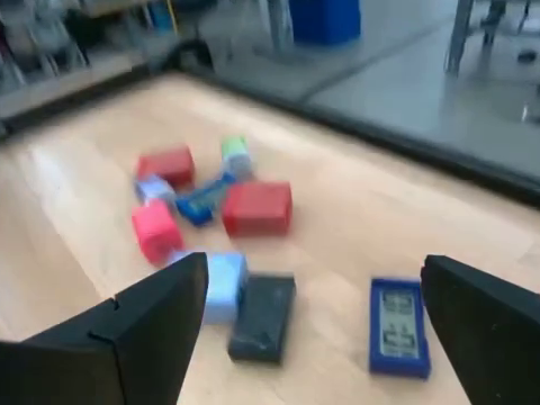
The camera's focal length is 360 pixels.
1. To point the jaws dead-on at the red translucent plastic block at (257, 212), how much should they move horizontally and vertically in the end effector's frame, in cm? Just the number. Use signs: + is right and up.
[-2.9, -6.0]
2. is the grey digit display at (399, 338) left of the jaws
nope
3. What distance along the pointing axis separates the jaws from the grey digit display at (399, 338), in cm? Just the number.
8.3
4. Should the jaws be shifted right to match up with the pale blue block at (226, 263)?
nope
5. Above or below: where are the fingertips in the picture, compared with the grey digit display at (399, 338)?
above
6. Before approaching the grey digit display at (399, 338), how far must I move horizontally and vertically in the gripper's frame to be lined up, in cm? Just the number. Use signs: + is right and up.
[6.4, -10.0]
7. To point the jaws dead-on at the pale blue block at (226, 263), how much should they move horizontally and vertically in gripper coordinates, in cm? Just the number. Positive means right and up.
[-4.9, -8.1]
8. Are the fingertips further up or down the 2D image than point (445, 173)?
down
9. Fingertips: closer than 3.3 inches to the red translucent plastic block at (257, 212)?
nope
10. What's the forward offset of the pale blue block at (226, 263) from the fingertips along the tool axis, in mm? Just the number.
139
